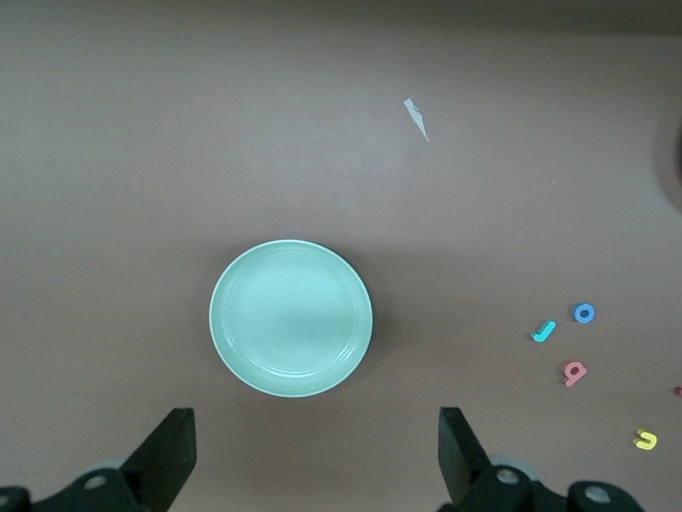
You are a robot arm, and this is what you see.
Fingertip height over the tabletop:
355 mm
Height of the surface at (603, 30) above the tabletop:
0 mm
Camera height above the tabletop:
507 mm
